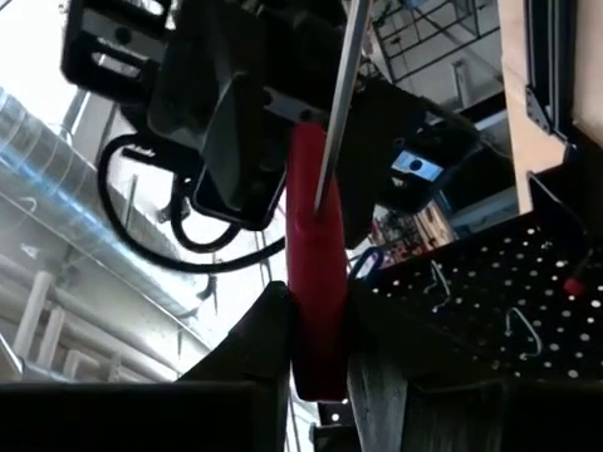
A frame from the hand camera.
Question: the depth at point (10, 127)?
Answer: I'd say 267.2 centimeters.

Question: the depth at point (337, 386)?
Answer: I'd say 8.6 centimeters.

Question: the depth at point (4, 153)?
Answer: I'd say 259.2 centimeters.

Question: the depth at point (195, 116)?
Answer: I'd say 15.5 centimeters.

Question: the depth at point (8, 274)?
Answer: I'd say 258.1 centimeters.

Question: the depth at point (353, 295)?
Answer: I'd say 9.5 centimeters.

